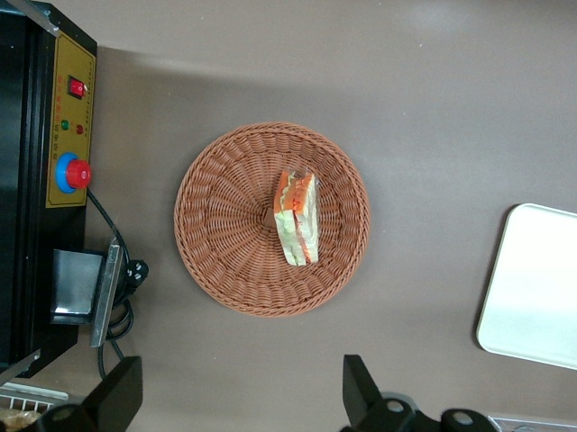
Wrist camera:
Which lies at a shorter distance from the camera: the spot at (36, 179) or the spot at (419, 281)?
The spot at (36, 179).
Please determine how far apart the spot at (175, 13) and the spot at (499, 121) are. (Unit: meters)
0.552 meters.
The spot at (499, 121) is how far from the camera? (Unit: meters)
0.578 meters.
